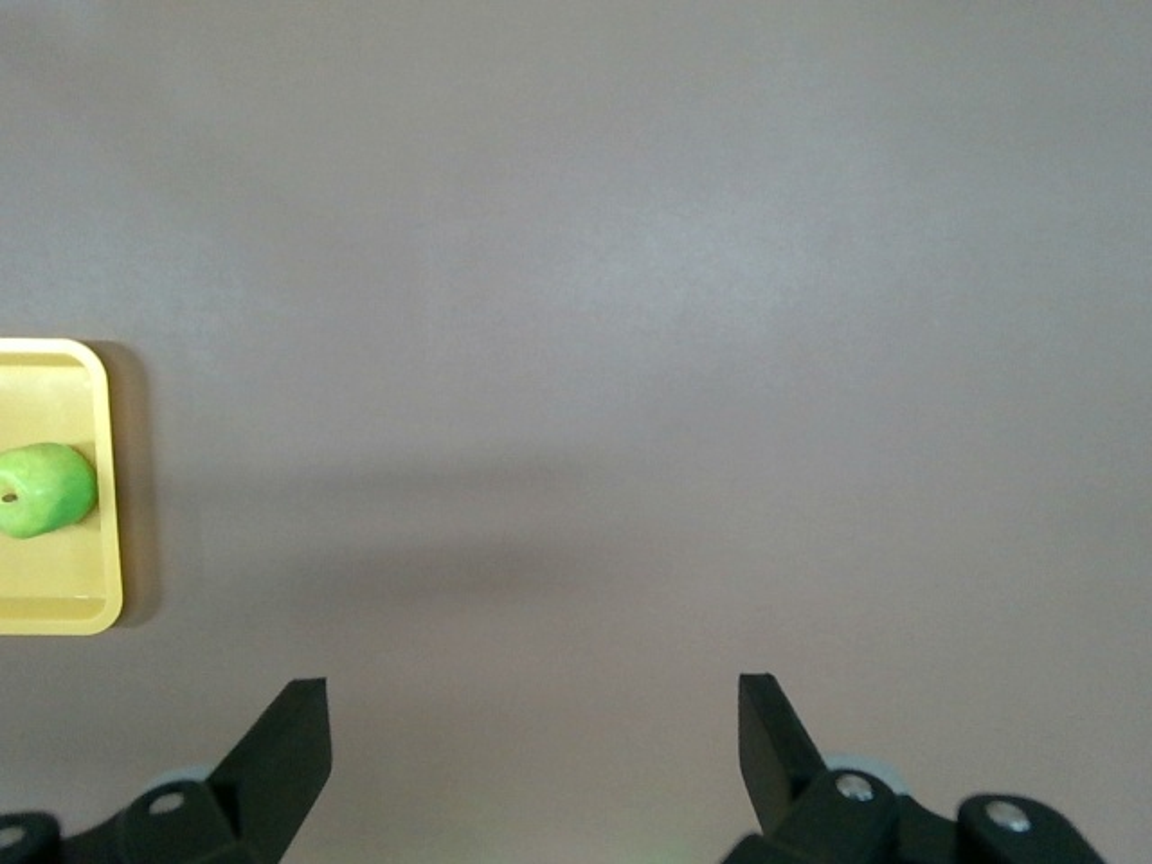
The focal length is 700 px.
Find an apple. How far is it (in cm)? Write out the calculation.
Location: (45, 490)
Edges: (48, 443), (48, 531)
Apparent span = 531 − 443 = 88 px
Real span ≈ 7.5 cm
Depth = focal length × real span / apparent span = 700 × 7.5 / 88 = 59.7 cm
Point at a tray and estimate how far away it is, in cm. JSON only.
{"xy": [110, 486], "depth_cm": 60.0}
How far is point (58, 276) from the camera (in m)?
0.61
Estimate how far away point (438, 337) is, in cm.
61.1
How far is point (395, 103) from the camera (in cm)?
58.7
